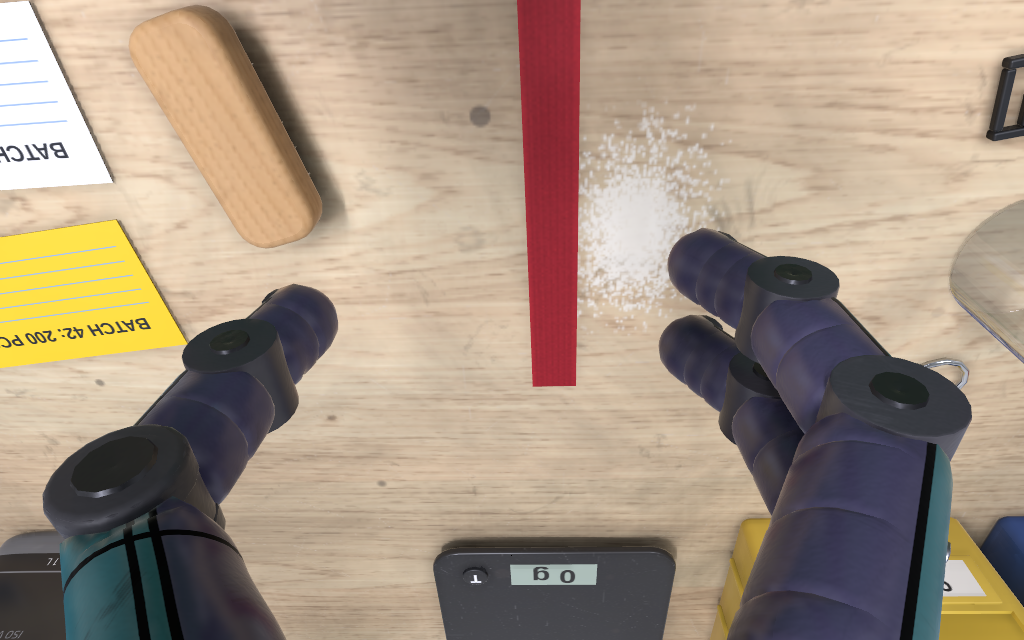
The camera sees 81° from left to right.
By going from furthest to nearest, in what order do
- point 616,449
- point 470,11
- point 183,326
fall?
1. point 616,449
2. point 183,326
3. point 470,11

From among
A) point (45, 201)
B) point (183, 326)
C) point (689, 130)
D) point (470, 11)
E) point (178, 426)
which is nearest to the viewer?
point (178, 426)

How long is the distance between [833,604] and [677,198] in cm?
26.2

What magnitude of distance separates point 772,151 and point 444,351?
193 millimetres

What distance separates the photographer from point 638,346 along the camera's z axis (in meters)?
0.333

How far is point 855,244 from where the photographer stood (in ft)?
0.971

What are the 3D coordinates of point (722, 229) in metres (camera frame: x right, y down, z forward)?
(0.102, -0.044, 0.293)

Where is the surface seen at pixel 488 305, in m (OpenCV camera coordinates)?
(-0.012, -0.008, 0.320)

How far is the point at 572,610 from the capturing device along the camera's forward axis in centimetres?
44.9

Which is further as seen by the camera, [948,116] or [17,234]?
[17,234]

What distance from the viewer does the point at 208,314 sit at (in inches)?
12.89

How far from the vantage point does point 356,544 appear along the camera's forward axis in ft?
1.439

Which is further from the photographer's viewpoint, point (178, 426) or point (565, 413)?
point (565, 413)

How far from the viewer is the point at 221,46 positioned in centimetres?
22.1

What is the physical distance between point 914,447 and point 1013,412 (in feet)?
1.322

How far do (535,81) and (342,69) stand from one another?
82 millimetres

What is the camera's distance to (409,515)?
0.419m

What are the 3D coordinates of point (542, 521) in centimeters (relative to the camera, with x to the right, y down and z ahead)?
(2.1, 14.0, 42.0)

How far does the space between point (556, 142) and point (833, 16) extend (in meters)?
0.119

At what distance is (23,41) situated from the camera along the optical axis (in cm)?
24.9

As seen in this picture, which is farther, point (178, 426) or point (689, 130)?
point (689, 130)

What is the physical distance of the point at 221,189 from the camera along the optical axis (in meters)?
0.250

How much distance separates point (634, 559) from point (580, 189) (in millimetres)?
264
